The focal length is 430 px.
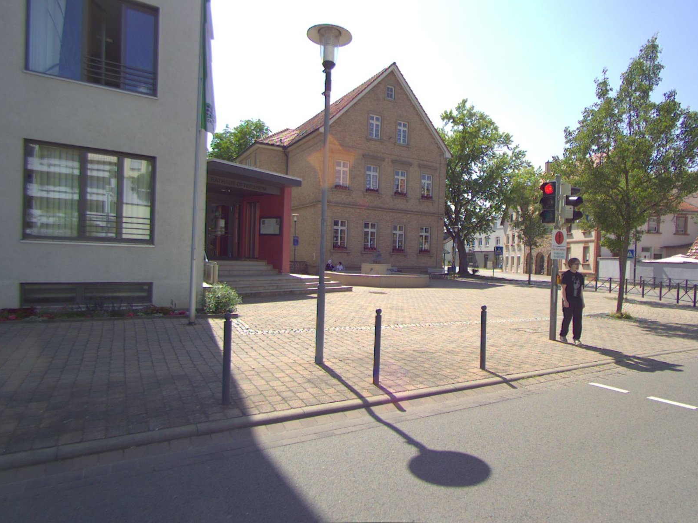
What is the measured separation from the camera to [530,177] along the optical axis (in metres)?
37.9

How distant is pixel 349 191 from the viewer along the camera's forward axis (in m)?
31.1

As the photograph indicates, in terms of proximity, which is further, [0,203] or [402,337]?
[0,203]

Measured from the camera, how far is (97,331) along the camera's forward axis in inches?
288

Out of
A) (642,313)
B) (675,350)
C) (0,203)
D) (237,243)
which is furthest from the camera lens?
(237,243)

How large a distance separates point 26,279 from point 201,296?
3343 mm

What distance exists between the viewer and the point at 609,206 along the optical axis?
1237 cm

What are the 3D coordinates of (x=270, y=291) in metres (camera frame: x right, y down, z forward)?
(-2.54, 0.94, 14.29)

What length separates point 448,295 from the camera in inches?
658

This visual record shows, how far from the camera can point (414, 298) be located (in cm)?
1494

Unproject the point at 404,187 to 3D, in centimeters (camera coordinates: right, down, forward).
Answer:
(434, -555, 3339)

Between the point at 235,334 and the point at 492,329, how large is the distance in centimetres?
534

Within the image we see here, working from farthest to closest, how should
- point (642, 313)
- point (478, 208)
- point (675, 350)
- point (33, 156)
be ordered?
point (478, 208) → point (642, 313) → point (33, 156) → point (675, 350)

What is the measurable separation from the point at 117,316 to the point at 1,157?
150 inches

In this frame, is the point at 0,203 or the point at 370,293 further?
the point at 370,293

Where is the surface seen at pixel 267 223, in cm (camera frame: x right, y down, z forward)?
(-339, -152, 1830)

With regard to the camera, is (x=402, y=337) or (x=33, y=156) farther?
(x=33, y=156)

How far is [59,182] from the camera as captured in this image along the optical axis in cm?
976

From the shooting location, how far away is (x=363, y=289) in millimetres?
17224

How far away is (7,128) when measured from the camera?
8936 mm

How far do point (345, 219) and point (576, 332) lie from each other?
23787mm

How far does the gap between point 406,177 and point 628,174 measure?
66.7ft

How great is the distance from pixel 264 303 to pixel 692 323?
11888 mm
